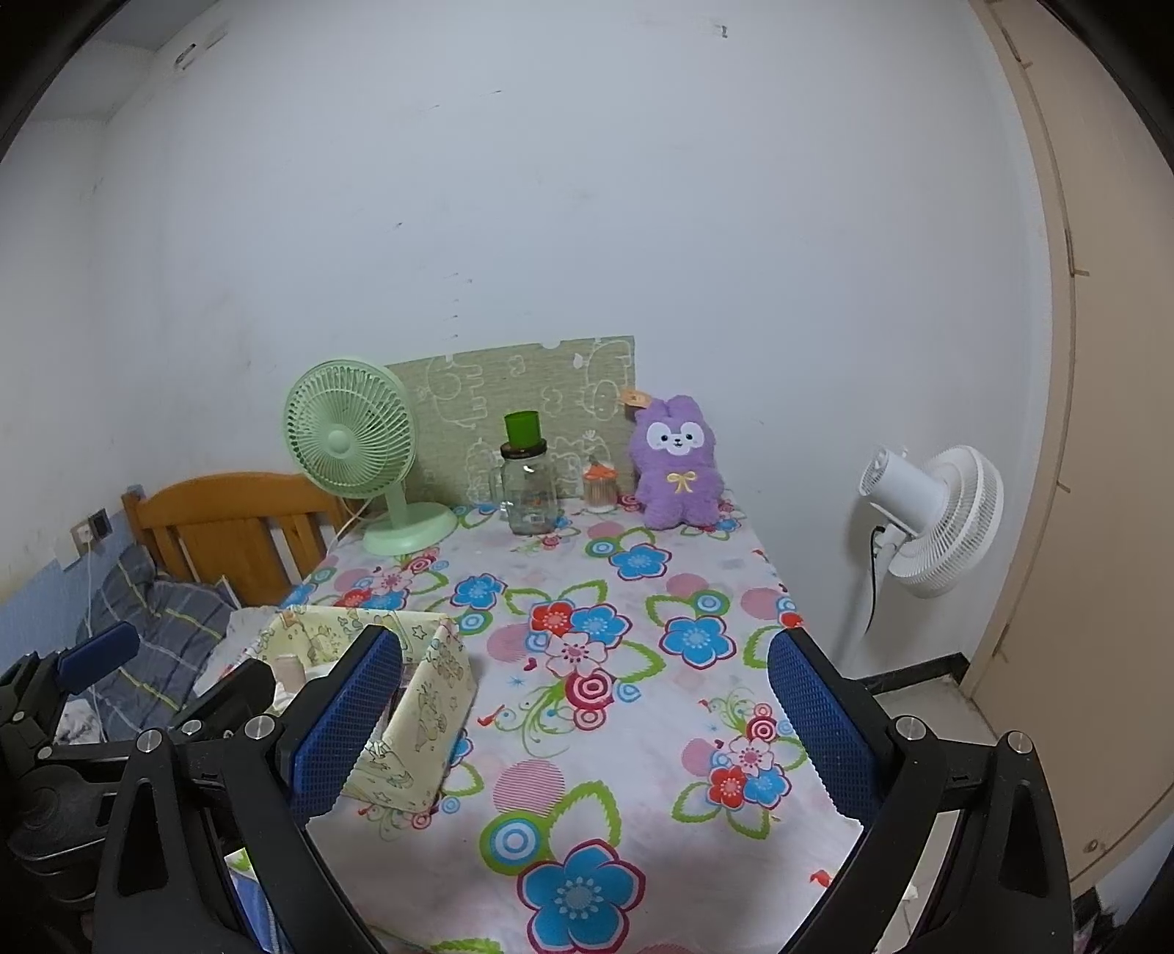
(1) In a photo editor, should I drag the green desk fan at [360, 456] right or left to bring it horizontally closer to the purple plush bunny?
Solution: right
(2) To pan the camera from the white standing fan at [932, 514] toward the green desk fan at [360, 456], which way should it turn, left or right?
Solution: left
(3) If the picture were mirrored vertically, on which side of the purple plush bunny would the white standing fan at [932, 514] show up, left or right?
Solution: right
